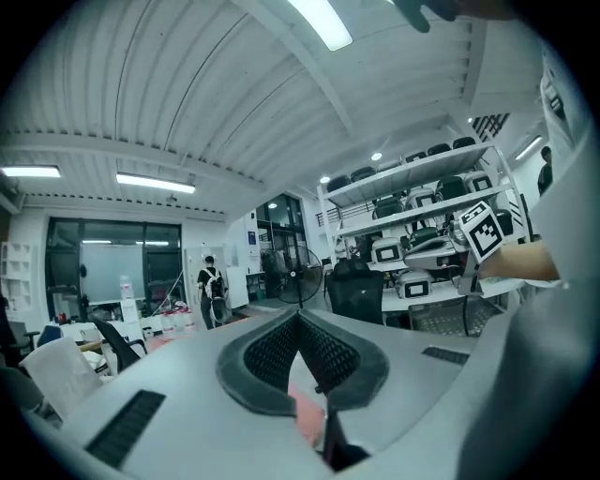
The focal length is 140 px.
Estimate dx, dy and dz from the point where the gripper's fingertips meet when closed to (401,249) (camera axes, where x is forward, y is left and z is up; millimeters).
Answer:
(1074, -1021, -31)

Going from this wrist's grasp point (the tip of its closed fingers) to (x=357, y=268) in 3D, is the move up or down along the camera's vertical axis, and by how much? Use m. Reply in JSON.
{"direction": "down", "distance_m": 0.186}

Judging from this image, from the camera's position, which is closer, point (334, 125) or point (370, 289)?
point (370, 289)

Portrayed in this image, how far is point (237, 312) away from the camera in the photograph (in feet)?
10.059

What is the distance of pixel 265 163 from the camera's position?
2.197 meters

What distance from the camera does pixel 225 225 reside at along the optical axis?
3.912m

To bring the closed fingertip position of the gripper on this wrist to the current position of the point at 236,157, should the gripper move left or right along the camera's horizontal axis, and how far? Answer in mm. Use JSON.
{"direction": "left", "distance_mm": 927}

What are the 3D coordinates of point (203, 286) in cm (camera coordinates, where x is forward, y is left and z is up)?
(227.1, 168.6, -83.5)

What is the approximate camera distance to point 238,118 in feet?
4.203

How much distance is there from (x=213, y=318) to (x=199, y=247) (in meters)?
1.578

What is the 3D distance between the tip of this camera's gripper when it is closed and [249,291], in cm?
420.7

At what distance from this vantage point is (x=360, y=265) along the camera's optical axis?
3.757ft

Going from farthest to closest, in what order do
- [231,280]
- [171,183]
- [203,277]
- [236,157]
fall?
[231,280] > [203,277] > [236,157] > [171,183]

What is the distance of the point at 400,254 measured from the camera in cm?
117.7

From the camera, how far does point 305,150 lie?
6.593ft

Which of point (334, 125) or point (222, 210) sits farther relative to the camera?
point (222, 210)

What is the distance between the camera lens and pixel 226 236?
151.68 inches

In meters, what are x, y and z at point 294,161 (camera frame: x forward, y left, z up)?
(2.266, 0.015, 1.383)

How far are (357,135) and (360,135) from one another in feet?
0.131

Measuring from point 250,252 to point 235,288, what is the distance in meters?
1.357

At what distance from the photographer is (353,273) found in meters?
1.175

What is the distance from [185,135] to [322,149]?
1972mm

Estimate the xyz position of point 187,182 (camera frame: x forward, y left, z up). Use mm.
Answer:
(2142, 2022, 1099)

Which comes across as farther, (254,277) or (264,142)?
(254,277)

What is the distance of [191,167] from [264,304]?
10.871 ft

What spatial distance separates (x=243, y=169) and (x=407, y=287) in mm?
2827

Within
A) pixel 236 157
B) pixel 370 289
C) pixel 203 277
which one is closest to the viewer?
pixel 370 289
